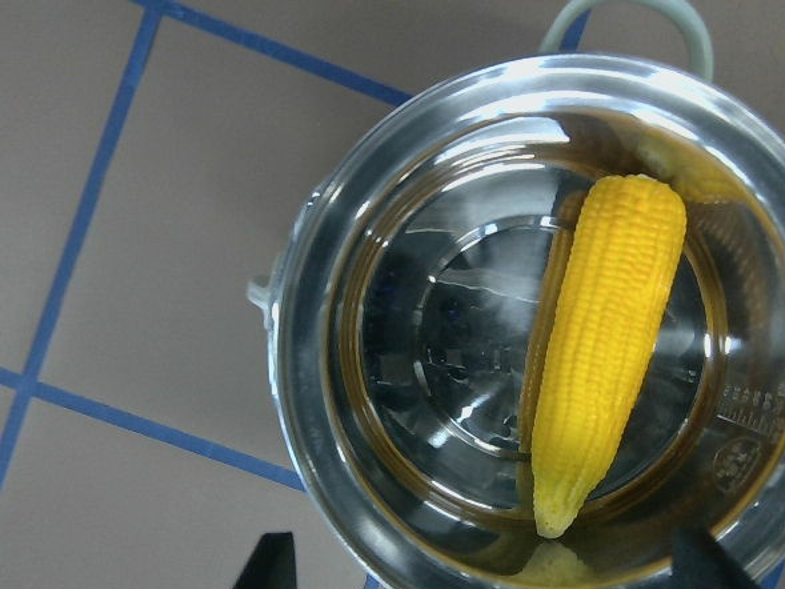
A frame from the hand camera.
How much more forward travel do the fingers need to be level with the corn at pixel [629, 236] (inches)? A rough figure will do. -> 5 in
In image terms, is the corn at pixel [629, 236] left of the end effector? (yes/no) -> no
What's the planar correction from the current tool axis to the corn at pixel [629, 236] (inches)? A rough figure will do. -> right 3 in, up 3 in
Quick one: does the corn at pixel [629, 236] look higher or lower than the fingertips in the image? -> higher
